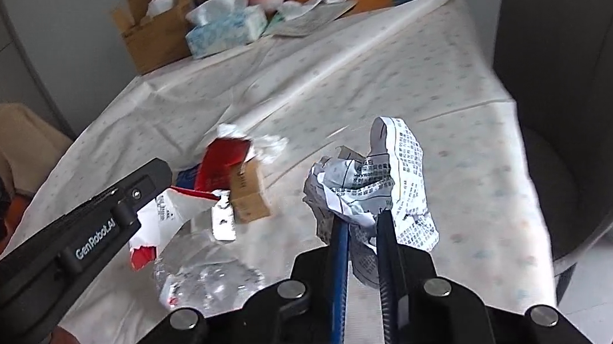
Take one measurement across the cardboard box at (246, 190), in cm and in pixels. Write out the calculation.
True size ~ 4.9 cm
Edges: (240, 164), (254, 220)
Size in the image = sqrt((254 - 240)**2 + (220 - 164)**2) = 58 px
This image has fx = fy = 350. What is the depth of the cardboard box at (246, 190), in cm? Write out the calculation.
Distance from the camera = focal length * true size / size in the image = 350 * 4.9 / 58 = 29.6 cm
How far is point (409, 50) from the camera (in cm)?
46.3
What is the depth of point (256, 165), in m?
0.300
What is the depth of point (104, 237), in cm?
9.6
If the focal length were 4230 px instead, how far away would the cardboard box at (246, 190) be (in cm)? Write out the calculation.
Distance from the camera = focal length * true size / size in the image = 4230 * 4.9 / 58 = 357.4 cm
